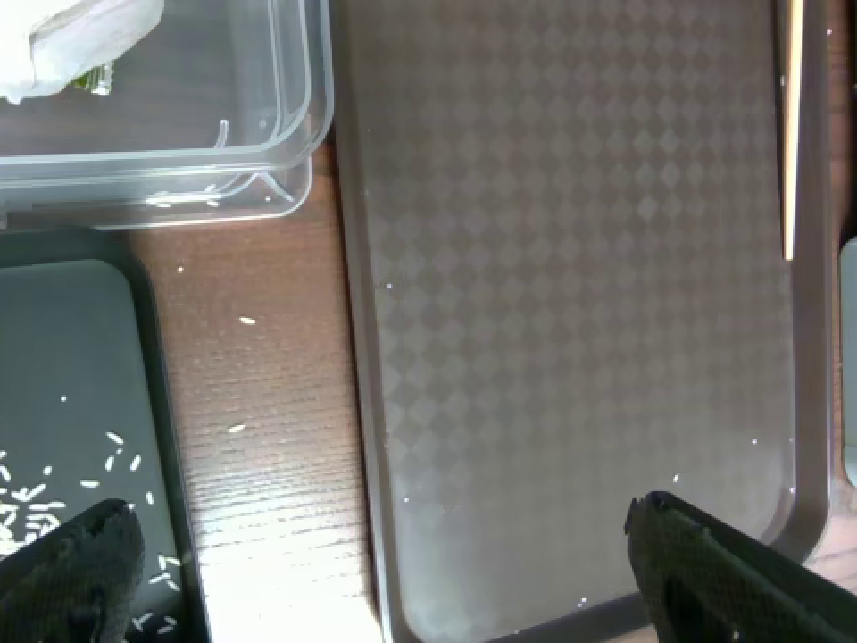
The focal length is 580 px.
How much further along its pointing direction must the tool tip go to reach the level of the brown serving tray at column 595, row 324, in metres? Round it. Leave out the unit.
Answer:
0.21
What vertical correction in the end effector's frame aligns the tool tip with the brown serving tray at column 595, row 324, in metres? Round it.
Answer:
0.07 down
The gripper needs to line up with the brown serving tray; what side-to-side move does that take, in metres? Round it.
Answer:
0.12 to the right
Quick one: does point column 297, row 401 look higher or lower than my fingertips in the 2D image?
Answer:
higher
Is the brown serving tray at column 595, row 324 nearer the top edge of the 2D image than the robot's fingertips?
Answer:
yes
